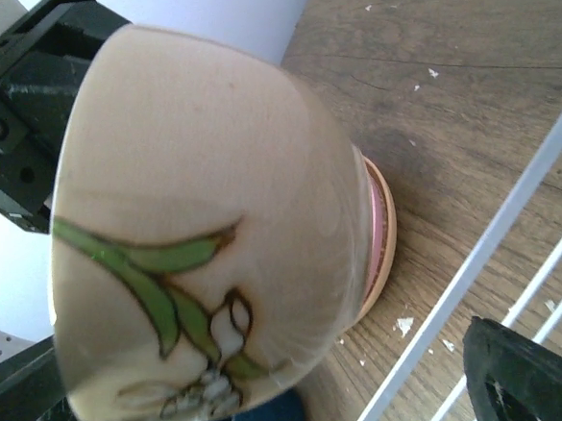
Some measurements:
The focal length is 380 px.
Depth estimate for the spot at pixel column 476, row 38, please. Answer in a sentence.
Seen from the camera, the spot at pixel column 476, row 38 lies at a depth of 32 cm.

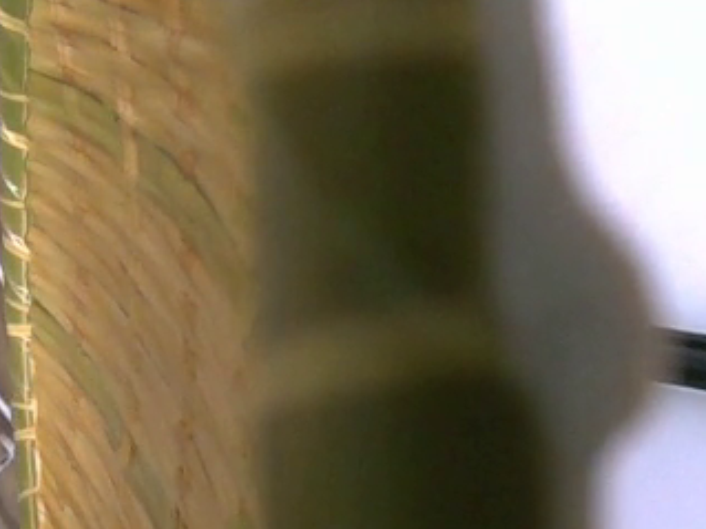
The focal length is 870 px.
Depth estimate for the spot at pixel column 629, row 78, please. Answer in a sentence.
Seen from the camera, the spot at pixel column 629, row 78 lies at a depth of 48 cm.

